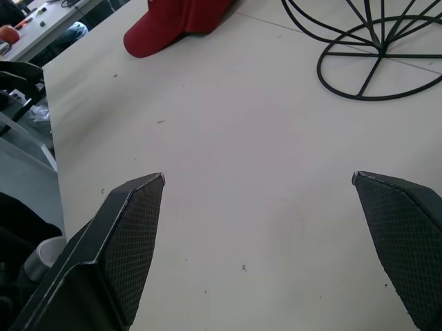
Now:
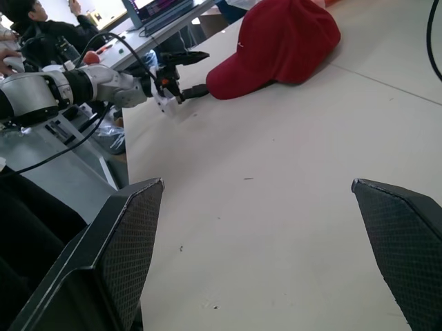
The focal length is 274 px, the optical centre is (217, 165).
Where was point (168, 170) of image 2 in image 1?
[90, 129]
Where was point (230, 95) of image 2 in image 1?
[147, 52]
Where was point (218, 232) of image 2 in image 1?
[134, 172]
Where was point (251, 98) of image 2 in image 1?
[166, 53]
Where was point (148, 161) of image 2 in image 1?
[71, 125]
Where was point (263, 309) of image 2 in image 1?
[168, 223]
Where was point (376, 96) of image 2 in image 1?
[269, 36]
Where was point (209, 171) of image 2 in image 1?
[127, 123]
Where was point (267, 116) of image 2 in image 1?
[179, 67]
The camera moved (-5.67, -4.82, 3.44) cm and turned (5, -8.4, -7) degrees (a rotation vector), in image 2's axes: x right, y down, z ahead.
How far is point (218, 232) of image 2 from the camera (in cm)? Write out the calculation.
Same point in image 1: (134, 172)
Lens distortion: small
Without the rotation = (134, 172) rotated by (-5, 8.4, 7) degrees = (174, 188)
Parallax in x = 174 - 218 = -44 px
Pixels from centre = 174 - 217 = -43 px
Depth = (focal length · move right - pixels from centre · move ahead) / parallax = (274 · (-5.67) - (-43) · 3.44) / (-44) = (-1553.58 - (-147.92)) / (-44) = -1405.66 / (-44) = 31.9 cm
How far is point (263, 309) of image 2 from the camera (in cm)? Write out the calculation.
Same point in image 1: (168, 223)
Lens distortion: small
Without the rotation = (168, 223) rotated by (-5, 8.4, 7) degrees = (200, 243)
Parallax in y = 243 - 309 = -66 px
Pixels from centre = 243 - 165 = 78 px
Depth = (focal length · move down - pixels from centre · move ahead) / parallax = (274 · (-4.82) - 78 · 3.44) / (-66) = (-1320.68 - 268.32) / (-66) = -1589 / (-66) = 24.1 cm
